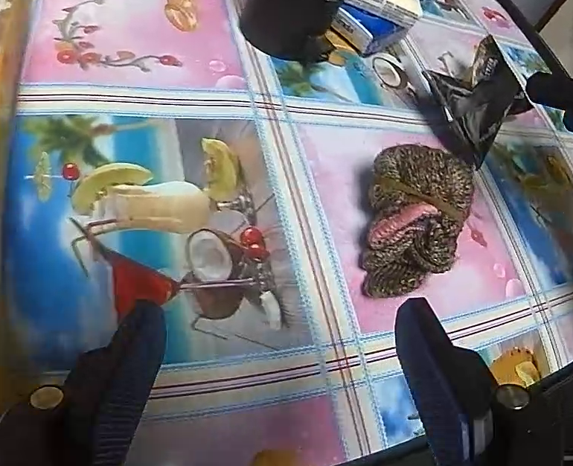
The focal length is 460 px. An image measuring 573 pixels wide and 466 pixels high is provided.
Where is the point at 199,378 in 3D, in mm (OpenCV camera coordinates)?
(-33, 55, 166)

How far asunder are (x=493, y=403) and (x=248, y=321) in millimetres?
121

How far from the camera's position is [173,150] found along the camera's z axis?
21.2cm

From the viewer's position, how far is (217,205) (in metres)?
0.207

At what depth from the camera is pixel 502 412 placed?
73 mm

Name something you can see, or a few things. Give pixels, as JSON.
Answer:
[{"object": "gold-edged white tray", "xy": [1, 147]}]

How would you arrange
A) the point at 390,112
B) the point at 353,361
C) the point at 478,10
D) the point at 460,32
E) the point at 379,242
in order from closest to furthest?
the point at 353,361 → the point at 379,242 → the point at 390,112 → the point at 460,32 → the point at 478,10

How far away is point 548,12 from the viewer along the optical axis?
1177 millimetres

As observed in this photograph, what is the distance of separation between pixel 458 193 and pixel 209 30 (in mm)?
179

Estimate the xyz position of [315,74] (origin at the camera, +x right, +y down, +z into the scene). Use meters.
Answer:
(0.019, -0.101, 0.282)

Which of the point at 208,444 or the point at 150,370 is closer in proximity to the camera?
the point at 150,370

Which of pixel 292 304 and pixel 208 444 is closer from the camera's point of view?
pixel 208 444

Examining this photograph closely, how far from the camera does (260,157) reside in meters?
0.229

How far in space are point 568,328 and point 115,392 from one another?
0.278m

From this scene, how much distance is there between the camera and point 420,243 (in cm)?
21.2

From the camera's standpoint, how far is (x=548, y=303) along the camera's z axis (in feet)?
0.847

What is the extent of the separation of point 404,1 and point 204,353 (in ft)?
0.912

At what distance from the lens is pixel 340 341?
19.5cm
